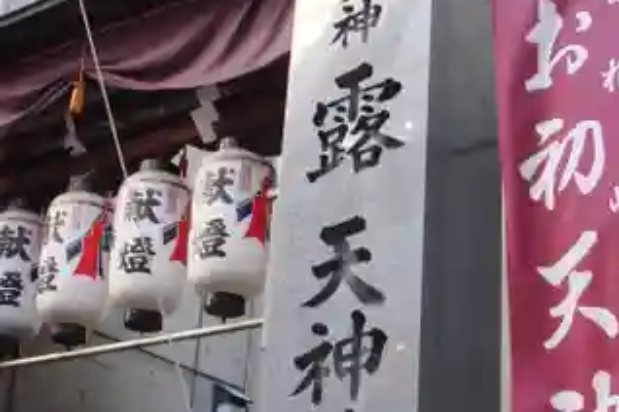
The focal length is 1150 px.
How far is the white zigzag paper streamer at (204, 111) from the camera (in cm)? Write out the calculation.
Edges: (205, 86), (203, 144)
Actual size ≈ 35.2 cm
Size in pixels = √((205 - 203)² + (144 - 86)²) = 58 px
Depth = focal length · actual size / size in pixels = 1150 · 35.2 / 58 = 697.9 cm
